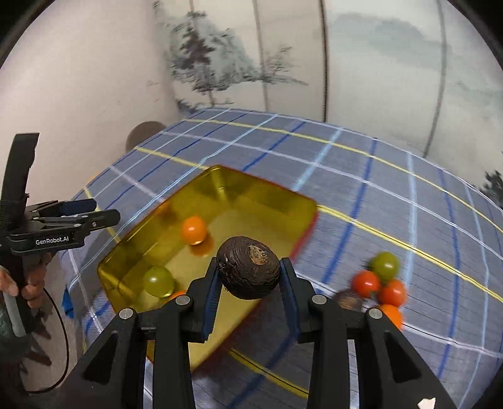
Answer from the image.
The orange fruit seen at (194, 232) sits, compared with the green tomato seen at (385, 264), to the left in the photo.
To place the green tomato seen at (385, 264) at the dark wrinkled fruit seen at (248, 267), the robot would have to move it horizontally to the left in the image.
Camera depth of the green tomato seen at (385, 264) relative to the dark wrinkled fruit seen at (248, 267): farther.
